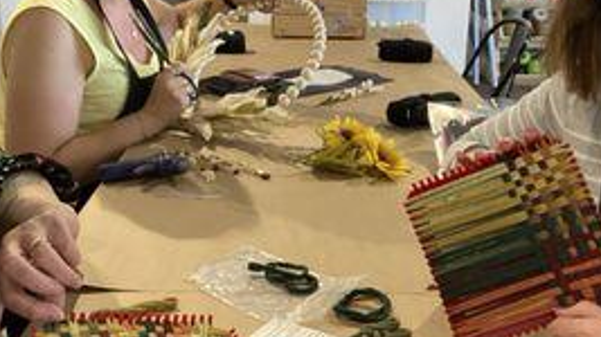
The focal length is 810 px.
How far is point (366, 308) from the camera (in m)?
1.201
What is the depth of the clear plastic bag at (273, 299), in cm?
124.6
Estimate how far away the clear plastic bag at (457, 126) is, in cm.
196.5
